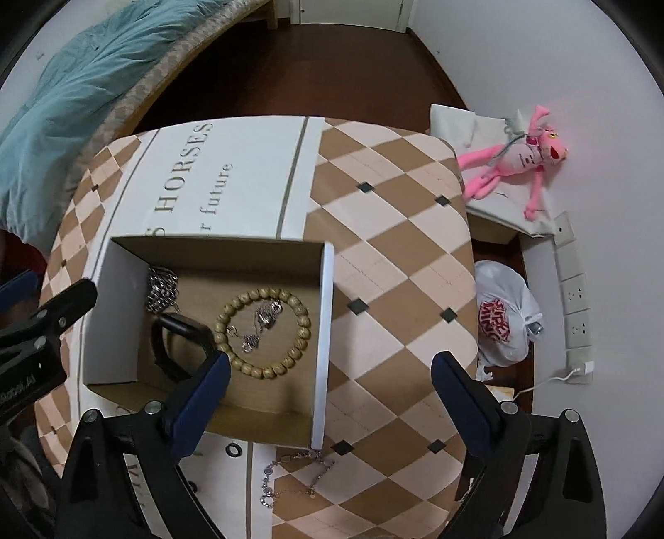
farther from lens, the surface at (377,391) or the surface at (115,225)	The surface at (115,225)
